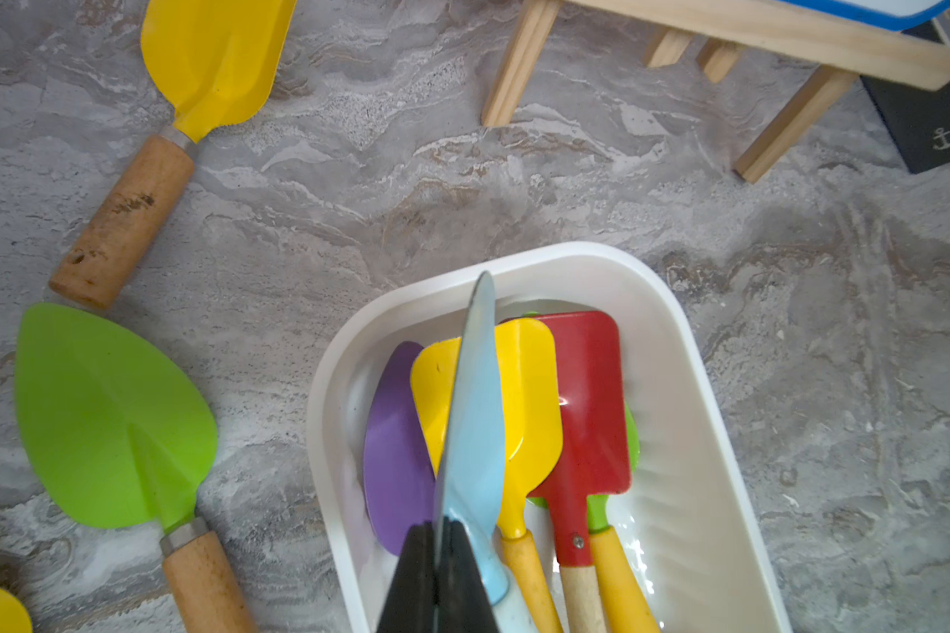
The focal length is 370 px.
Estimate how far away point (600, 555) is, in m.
0.19
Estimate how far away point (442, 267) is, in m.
0.21
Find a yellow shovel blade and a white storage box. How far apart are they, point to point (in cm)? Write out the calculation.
Yellow shovel blade: pixel (213, 32), depth ≈ 18.9 cm
White storage box: pixel (686, 524), depth ≈ 18.5 cm
Offset across the image ≈ 33.2 cm
Depth offset = 18.9 - 18.5 = 0.4 cm
Distance = √(offset across the image² + depth offset²) = √(33.2² + 0.4²) = 33.2 cm
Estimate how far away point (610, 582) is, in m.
0.18
